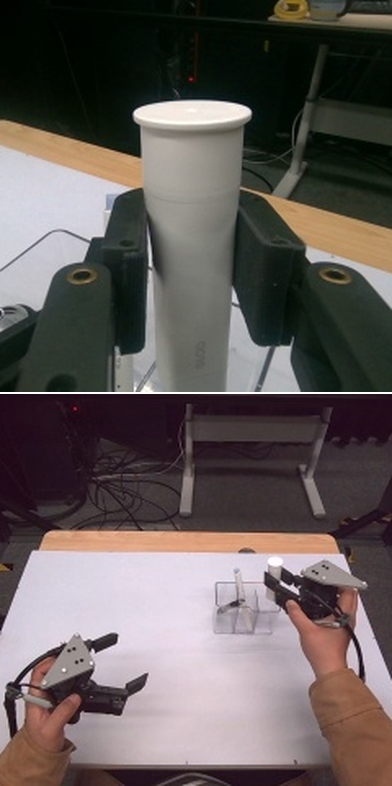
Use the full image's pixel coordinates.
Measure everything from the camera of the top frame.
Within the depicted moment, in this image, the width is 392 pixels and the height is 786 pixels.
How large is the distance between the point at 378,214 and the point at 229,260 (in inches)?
67.52

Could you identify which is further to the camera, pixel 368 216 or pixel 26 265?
pixel 368 216

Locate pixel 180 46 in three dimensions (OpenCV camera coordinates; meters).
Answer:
(-0.088, -0.810, 1.924)

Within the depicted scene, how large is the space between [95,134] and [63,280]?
1.560 m

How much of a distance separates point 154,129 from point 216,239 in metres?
0.031

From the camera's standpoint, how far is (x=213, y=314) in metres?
0.095

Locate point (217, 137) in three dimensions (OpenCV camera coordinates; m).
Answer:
(0.005, -0.013, 0.081)

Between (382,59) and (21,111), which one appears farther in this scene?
(382,59)

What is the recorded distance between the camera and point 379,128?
1.590m

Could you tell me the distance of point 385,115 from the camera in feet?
5.106

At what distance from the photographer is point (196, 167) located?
0.082m

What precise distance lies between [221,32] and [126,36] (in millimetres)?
539

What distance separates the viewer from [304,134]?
167.9cm

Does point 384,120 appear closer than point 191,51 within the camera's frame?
Yes

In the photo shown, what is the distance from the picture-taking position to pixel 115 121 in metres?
1.570

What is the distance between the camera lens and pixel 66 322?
53mm

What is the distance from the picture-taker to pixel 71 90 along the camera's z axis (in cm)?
138.6
